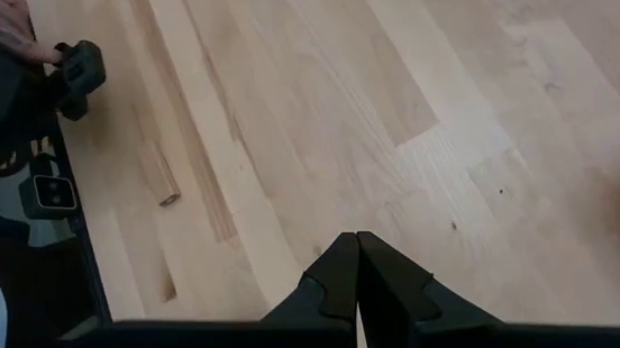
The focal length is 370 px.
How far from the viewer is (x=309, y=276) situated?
0.073 m

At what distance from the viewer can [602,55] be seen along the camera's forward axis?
310 mm

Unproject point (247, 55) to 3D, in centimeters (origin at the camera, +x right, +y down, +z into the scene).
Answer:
(-7.1, -13.6, 42.3)

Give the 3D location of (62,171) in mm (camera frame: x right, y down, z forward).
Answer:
(-322, -3, 481)

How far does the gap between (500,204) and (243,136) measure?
0.269 metres

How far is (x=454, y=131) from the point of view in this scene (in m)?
0.338

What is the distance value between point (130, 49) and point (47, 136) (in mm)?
164

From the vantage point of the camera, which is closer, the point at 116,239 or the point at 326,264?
the point at 326,264

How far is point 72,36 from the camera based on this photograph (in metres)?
0.517

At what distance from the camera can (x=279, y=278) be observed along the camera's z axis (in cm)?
36.7

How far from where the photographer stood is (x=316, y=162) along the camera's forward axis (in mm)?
376

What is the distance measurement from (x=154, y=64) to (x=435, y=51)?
33.6 cm

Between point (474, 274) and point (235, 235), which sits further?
point (235, 235)

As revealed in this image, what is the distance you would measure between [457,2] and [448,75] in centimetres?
7.7

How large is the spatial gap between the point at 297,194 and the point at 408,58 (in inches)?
6.99

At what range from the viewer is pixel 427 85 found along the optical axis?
35.3 centimetres

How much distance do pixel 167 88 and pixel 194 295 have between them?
0.248 metres

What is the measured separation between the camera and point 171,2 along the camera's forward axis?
0.472m

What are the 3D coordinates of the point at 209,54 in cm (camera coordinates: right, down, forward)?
(-12.0, -14.3, 44.1)

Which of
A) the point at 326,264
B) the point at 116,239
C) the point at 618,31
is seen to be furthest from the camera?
the point at 116,239

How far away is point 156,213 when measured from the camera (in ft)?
1.399

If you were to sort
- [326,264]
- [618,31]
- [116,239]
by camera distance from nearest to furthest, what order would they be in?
[326,264]
[618,31]
[116,239]

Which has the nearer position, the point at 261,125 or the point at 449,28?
the point at 449,28
